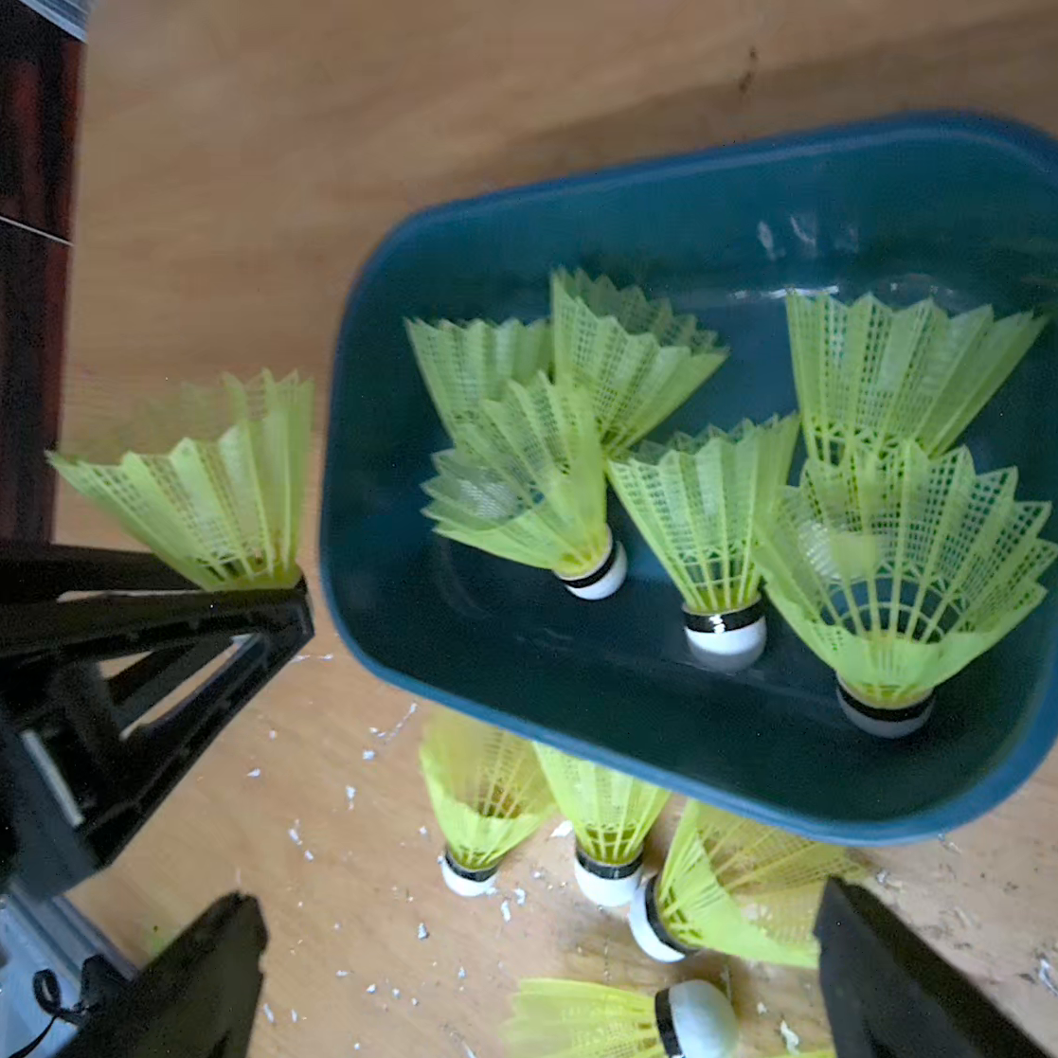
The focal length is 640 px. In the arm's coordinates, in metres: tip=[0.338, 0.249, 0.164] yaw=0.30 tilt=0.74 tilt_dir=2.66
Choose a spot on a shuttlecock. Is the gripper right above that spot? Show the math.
Shuttlecock: pixel (699, 487)
Where the gripper would land: (716, 771)
Offset right in the image ≈ -0.005 m
Offset up in the image ≈ 0.075 m
Image right, in the arm's axes = (cos(yaw), sin(yaw)) = (cos(0.30), sin(0.30)) = (0.955, 0.296)
Image up, in the arm's axes = (-sin(yaw), cos(yaw)) = (-0.296, 0.955)
Move = offset right × image right + offset up × image up = -0.005 × (0.955, 0.296) + 0.075 × (-0.296, 0.955) = (-0.027, 0.070) m
Goal = tip + move = (0.338, 0.249) + (-0.027, 0.070) = (0.311, 0.319) m
Distance to move = √((-0.027)² + 0.070²) = 0.075 m
Lined up (within 0.02 m)? 0.075 ≥ 0.02, so no
